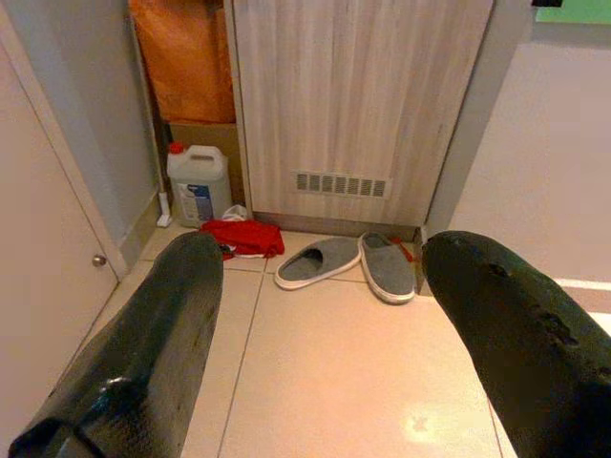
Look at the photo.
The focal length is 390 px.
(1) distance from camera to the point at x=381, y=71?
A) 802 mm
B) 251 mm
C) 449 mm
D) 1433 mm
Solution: A) 802 mm
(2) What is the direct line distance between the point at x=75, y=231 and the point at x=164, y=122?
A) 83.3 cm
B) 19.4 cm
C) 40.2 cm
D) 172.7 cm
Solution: C) 40.2 cm
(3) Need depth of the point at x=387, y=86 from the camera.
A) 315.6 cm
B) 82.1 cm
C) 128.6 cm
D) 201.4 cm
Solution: B) 82.1 cm
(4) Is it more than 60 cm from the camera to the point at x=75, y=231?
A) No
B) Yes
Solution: B) Yes
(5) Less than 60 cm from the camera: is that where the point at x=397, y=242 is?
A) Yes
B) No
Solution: B) No
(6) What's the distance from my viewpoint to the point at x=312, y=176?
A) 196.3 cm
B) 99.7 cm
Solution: B) 99.7 cm
